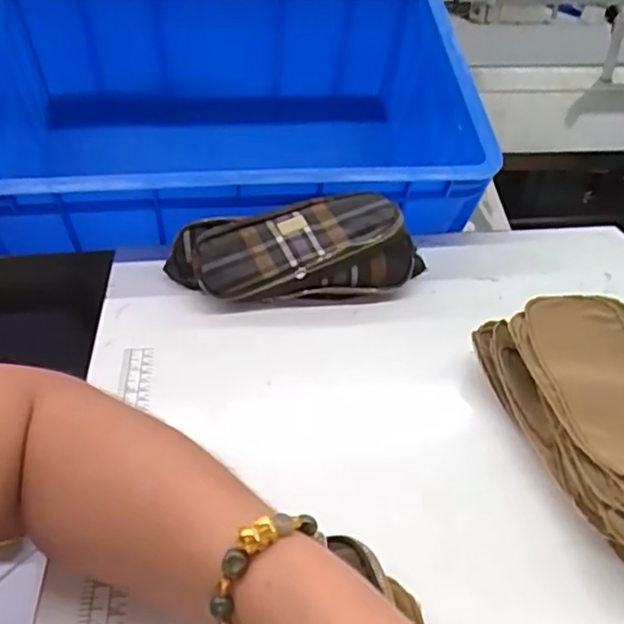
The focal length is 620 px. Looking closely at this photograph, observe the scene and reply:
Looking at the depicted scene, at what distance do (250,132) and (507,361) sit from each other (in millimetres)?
547

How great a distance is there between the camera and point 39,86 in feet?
2.491

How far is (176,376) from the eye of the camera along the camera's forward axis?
0.471 metres

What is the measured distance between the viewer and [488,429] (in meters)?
0.423

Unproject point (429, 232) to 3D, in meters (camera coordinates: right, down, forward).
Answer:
(0.126, -0.085, 0.669)

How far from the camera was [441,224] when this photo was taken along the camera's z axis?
664 mm

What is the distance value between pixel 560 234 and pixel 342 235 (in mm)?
265

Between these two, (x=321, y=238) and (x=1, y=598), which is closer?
(x=321, y=238)

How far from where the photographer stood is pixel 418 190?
0.607 m

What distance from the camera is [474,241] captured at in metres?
0.647

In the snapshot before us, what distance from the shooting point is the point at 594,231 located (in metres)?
0.659

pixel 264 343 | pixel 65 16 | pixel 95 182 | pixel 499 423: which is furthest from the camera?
pixel 65 16

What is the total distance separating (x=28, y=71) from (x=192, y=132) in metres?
0.213

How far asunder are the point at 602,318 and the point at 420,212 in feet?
0.764

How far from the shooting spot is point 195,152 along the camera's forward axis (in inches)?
34.93

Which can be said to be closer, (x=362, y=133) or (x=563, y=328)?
(x=563, y=328)

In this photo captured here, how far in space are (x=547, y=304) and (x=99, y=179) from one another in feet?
1.296

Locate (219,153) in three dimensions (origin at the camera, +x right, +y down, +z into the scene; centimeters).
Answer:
(-13.3, -22.7, 88.6)

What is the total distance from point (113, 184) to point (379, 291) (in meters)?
0.260

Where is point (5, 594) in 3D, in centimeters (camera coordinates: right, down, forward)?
(-34.5, 31.8, 67.3)

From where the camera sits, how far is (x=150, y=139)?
847mm

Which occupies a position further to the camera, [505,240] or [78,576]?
[505,240]

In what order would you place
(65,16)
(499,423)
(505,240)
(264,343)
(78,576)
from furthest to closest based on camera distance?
1. (65,16)
2. (505,240)
3. (264,343)
4. (499,423)
5. (78,576)
